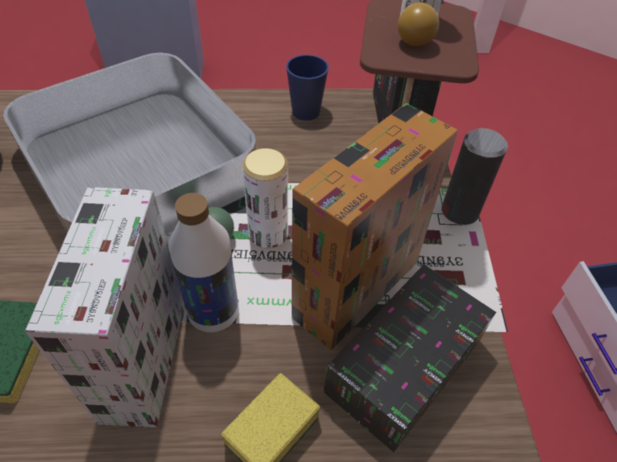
How do the can at (473, 175) and the ball at (418, 24) compare, which is closer to the camera? Answer in a sentence.
Between the can at (473, 175) and the ball at (418, 24), the lens is nearest to the ball.
Any idea how wide the box at (406, 355) is? Answer in a sentence.
The box at (406, 355) measures 9.7 cm across.
The can at (473, 175) width? Answer in a sentence.
For the can at (473, 175), the width is 5.1 cm.
Could you tell me how long the box at (406, 355) is in the real world? Answer in a sentence.
A ruler laid along the box at (406, 355) would read about 18.1 cm.
How long is the can at (473, 175)? Answer in a sentence.
Lengthwise, the can at (473, 175) comes in at around 13.6 cm.
Could you figure out which of the bin at (132, 136) and the box at (406, 355) is farther away? Answer in a sentence.
Given the bin at (132, 136) and the box at (406, 355), the farther one from the lens is the bin.
